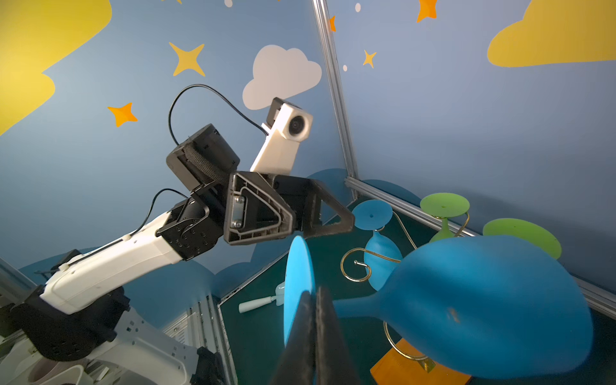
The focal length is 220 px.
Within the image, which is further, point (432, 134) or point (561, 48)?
point (432, 134)

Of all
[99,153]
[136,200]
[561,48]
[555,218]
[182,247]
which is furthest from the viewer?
[136,200]

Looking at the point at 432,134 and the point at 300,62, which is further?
the point at 300,62

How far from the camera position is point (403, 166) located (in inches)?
29.26

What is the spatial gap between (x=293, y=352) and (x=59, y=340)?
1.532 feet

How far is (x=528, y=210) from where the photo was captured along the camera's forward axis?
0.495 meters

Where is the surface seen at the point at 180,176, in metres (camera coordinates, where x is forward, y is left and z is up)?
(0.271, 0.163, 0.000)

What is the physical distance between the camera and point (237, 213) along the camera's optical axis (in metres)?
0.212

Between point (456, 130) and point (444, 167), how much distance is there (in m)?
0.115

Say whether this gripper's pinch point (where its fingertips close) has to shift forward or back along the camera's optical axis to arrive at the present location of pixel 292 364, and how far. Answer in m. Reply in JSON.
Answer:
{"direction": "back", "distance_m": 0.036}

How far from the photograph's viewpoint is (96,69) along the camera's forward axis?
19.74 inches

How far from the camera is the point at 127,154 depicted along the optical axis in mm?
573

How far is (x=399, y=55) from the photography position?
1.903 ft

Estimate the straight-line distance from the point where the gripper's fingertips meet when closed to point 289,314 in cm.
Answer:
3.1

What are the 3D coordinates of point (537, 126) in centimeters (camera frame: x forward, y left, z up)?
(41.5, -43.9, 9.0)

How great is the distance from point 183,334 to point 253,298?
0.246m

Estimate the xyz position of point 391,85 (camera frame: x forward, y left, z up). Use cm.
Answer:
(64.0, -24.1, 25.1)

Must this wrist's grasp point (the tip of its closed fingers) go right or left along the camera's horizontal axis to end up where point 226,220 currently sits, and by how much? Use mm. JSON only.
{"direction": "left", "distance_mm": 84}

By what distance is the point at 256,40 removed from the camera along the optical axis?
2.171ft

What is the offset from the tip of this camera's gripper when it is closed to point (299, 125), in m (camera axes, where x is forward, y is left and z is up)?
(0.143, 0.011, 0.103)

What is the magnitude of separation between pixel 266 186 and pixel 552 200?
0.599 metres

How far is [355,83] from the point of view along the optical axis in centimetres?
76.1

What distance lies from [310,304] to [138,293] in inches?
34.03

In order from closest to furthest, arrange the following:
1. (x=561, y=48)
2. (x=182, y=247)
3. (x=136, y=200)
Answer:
(x=182, y=247)
(x=561, y=48)
(x=136, y=200)

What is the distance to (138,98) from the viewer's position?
55.5cm

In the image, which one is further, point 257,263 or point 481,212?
point 257,263

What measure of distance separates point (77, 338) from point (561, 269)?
21.80 inches
